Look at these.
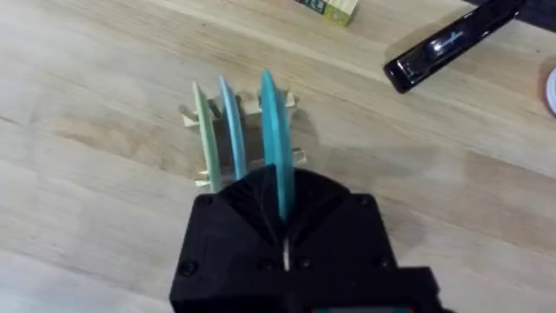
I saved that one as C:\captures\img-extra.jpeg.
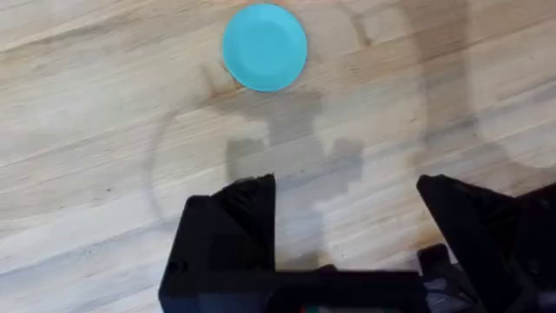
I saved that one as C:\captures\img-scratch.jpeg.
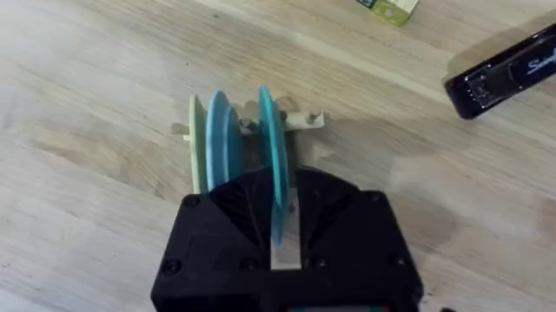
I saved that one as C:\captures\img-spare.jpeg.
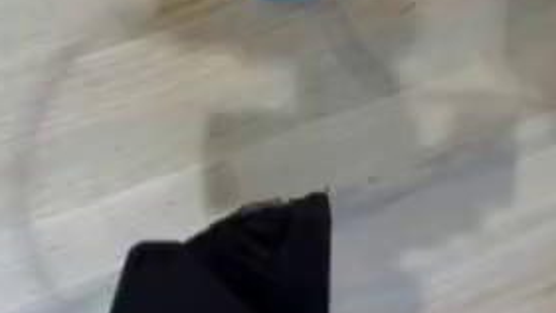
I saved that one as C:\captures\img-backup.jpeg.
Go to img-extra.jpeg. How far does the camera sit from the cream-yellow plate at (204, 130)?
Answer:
I'd estimate 9.8 inches.
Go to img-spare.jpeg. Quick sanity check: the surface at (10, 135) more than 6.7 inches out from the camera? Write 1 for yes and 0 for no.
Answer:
1
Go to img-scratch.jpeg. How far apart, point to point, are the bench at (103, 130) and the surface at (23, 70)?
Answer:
4.9 inches or so.
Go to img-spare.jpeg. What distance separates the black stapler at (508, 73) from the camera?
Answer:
9.4 inches or so.
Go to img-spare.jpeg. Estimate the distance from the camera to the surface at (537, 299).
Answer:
Close to 11.8 inches.
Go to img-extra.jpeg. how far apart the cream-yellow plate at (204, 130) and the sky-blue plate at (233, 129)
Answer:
Straight line: 0.9 inches.
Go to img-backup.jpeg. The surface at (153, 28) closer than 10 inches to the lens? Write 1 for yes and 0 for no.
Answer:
0
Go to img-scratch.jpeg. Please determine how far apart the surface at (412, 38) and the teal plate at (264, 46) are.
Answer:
I get 8.5 inches.
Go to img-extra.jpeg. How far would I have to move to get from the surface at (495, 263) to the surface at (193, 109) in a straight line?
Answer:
I get 15.8 inches.
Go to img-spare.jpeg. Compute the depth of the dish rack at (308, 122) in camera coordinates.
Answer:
Its depth is about 11.1 inches.
